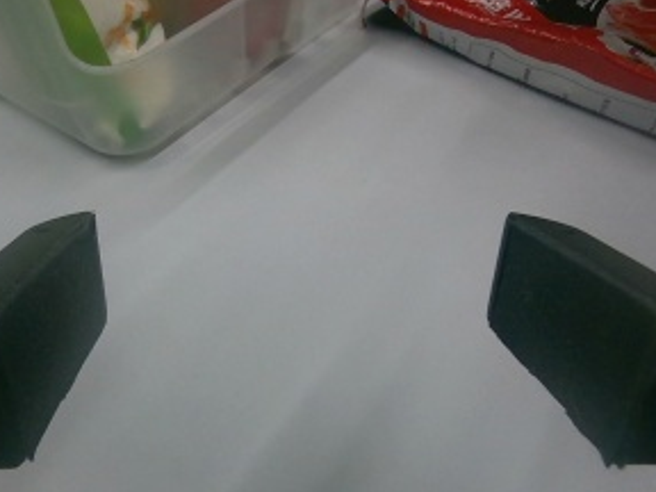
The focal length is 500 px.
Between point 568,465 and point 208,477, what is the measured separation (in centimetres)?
10.5

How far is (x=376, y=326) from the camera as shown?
17.6 centimetres

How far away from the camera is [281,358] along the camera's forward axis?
6.44 inches

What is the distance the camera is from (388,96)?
0.27m

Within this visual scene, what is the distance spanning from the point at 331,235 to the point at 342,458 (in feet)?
0.29

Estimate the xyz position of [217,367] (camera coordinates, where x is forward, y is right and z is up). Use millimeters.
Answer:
(159, -37, -40)

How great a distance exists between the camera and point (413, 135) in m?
0.25

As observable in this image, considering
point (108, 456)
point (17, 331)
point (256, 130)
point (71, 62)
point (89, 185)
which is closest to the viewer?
point (17, 331)

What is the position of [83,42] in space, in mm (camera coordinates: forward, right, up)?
(180, -93, 78)

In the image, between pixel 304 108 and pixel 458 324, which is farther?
pixel 304 108

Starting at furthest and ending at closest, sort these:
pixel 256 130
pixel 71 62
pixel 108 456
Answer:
pixel 256 130 > pixel 71 62 > pixel 108 456

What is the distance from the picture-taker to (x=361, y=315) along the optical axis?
178 millimetres

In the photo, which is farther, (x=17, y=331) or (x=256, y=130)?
(x=256, y=130)

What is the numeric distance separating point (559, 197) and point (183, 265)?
16.5 cm

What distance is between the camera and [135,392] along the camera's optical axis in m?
0.15

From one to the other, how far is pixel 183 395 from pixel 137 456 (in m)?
0.02

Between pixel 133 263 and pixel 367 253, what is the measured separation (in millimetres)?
91

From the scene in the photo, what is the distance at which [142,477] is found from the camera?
134mm

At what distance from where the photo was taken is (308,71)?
11.12 inches

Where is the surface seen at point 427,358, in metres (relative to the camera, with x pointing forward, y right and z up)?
(0.170, 0.032, -0.038)

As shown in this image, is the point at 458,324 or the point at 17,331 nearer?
the point at 17,331

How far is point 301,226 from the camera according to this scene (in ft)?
0.67

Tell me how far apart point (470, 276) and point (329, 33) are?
0.19m
